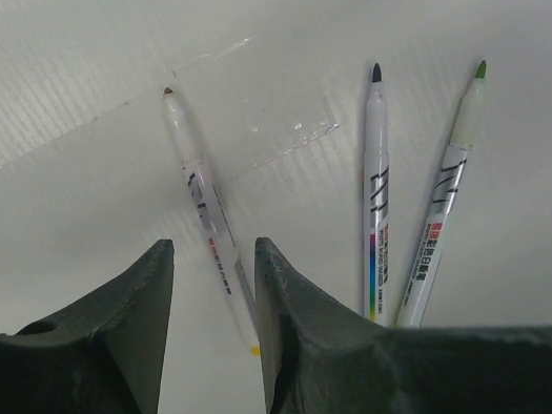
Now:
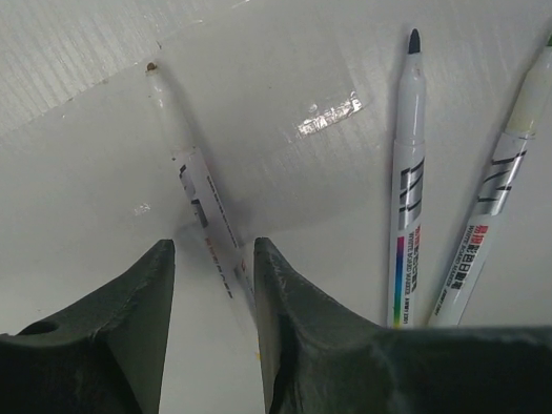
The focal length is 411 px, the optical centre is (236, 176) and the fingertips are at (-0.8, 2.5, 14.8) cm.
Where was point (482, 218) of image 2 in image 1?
[437, 216]
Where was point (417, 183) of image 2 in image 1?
[384, 187]
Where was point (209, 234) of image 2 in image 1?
[212, 235]
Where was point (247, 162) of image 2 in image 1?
[244, 171]
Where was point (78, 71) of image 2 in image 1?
[104, 95]
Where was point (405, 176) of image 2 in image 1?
[374, 181]
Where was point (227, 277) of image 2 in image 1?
[227, 275]
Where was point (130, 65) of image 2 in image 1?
[149, 90]
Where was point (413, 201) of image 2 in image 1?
[382, 202]
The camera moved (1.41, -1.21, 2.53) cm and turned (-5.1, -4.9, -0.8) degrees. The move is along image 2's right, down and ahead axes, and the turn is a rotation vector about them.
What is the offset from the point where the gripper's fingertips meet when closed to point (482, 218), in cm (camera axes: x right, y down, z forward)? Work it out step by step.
Match in image 1: (437, 216)
Lens distortion: small
With the camera's turn undone = (437, 216) rotated by (5.1, 4.9, 0.8) degrees = (481, 183)
Parallax in y = 183 - 218 = -35 px
Pixels from centre = 183 - 176 = 7 px
Depth = (focal length * move down - pixels from centre * move ahead) / parallax = (411 * (-1.21) - 7 * 2.53) / (-35) = (-497.31 - 17.71) / (-35) = -515.02 / (-35) = 14.7 cm
Right of the camera = (x - centre x) * depth / focal length = (482 - 236) * 14.7 / 411 = 8.8 cm
Down from the camera = (y - centre y) * depth / focal length = (218 - 176) * 14.7 / 411 = 1.5 cm
From the fingertips = (right, down, depth) - fingertips = (8.8, 1.5, 14.7) - (-0.8, 2.5, 14.8) = (9.6, -1.0, -0.1) cm
If I closed now, would that point be between the fingertips? no
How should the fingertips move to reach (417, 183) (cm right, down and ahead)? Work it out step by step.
Match in image 1: (384, 187)
Lens distortion: small
With the camera's turn undone = (384, 187) rotated by (5.1, 4.9, 0.8) degrees = (425, 152)
Parallax in y = 152 - 183 = -31 px
Pixels from centre = 152 - 176 = -24 px
Depth = (focal length * move down - pixels from centre * move ahead) / parallax = (411 * (-1.21) - (-24) * 2.53) / (-31) = (-497.31 - (-60.72)) / (-31) = -436.59 / (-31) = 14.1 cm
Right of the camera = (x - centre x) * depth / focal length = (417 - 236) * 14.1 / 411 = 6.2 cm
Down from the camera = (y - centre y) * depth / focal length = (183 - 176) * 14.1 / 411 = 0.2 cm
From the fingertips = (right, down, depth) - fingertips = (6.2, 0.2, 14.1) - (-0.8, 2.5, 14.8) = (7.0, -2.3, -0.7) cm
If I closed now, would that point be between the fingertips? no
